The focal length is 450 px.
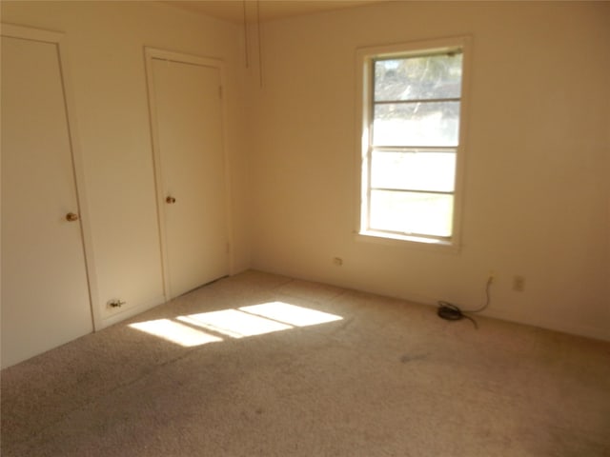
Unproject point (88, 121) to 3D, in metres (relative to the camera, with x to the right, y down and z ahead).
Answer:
(-1.50, -0.74, 3.13)

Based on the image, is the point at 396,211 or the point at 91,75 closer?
the point at 91,75

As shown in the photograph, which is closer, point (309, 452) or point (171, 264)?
point (309, 452)

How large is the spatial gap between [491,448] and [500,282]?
5.24 ft

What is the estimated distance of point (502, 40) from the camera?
123 inches

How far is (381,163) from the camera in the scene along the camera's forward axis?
12.7 ft

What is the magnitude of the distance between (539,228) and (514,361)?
975 millimetres

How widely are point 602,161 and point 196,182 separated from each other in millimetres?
3127

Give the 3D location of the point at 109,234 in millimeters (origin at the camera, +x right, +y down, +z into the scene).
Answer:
(-1458, 46, 3367)

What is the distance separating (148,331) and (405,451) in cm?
208

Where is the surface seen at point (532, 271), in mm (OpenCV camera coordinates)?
(1671, 319, 3326)

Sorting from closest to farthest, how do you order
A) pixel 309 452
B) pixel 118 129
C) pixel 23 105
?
pixel 309 452 < pixel 23 105 < pixel 118 129

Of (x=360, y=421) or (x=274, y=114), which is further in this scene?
(x=274, y=114)

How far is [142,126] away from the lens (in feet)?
11.5

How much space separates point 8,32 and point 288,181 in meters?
2.42

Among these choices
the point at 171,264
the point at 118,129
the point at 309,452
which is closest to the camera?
the point at 309,452

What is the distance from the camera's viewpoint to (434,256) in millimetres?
3707

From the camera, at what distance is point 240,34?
4.28m

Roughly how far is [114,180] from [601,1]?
346cm

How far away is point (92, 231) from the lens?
10.6ft

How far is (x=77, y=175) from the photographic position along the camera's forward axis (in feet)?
10.1

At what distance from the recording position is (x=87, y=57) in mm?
3072

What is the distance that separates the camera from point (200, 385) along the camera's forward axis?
2686 mm
